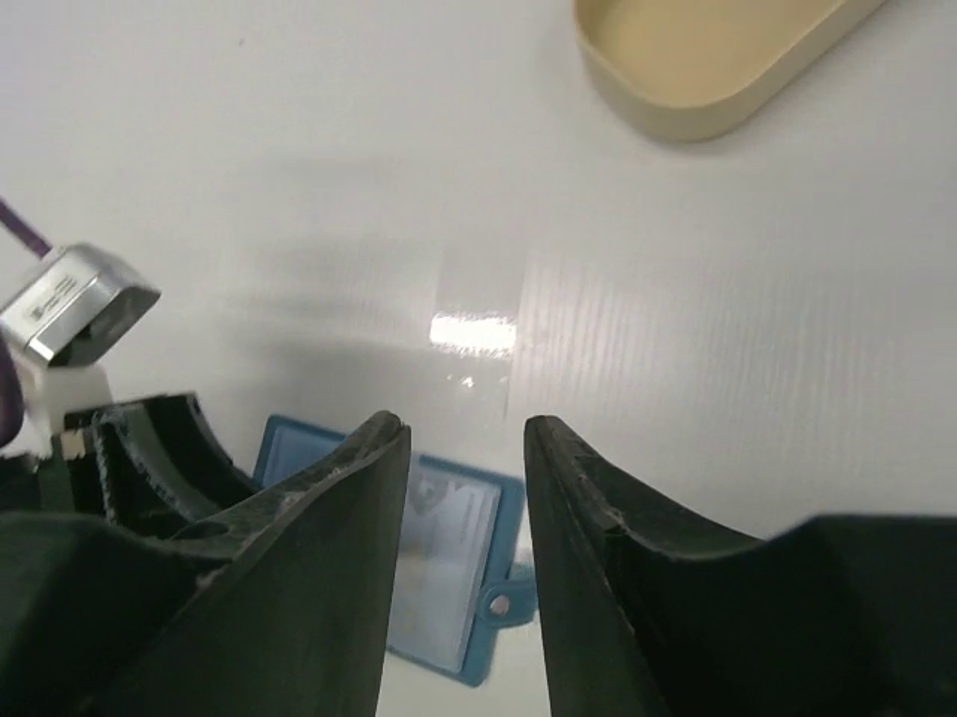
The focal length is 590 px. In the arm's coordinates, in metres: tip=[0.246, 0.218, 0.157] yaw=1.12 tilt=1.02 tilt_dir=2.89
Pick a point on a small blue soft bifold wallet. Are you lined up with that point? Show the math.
Small blue soft bifold wallet: at (459, 590)
Spot straight below the gripper: (564, 427)
Error right in the image ~ -0.051 m
Error up in the image ~ -0.080 m
Image right, in the arm's axes = (cos(yaw), sin(yaw)) = (cos(1.12), sin(1.12)) = (0.436, 0.900)
Image up, in the arm's axes = (-sin(yaw), cos(yaw)) = (-0.900, 0.436)
Move = error right * image right + error up * image up = -0.051 * (0.436, 0.900) + (-0.080) * (-0.900, 0.436) = (0.050, -0.081) m
Target = tip + move = (0.246, 0.218) + (0.050, -0.081) = (0.296, 0.137) m
Length of the move = sqrt(0.050**2 + (-0.081)**2) = 0.095 m
Lined up (within 0.02 m)? 0.095 >= 0.02, so no
